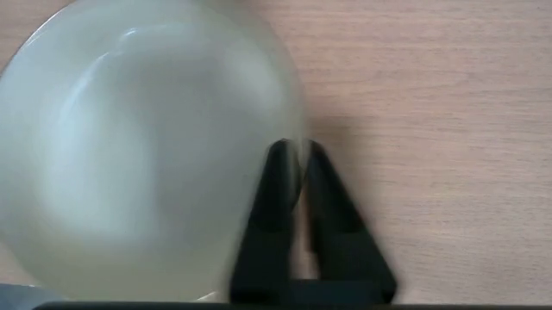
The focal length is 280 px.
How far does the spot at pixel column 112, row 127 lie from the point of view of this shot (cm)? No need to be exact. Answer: 15 centimetres.
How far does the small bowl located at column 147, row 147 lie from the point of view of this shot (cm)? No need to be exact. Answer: 15 centimetres.
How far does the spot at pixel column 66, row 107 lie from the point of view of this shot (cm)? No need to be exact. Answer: 15 centimetres.
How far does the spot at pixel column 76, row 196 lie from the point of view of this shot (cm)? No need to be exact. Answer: 15 centimetres.
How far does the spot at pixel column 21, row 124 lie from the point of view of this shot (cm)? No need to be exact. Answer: 14 centimetres.
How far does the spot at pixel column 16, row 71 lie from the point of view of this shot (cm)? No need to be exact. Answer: 14 centimetres.
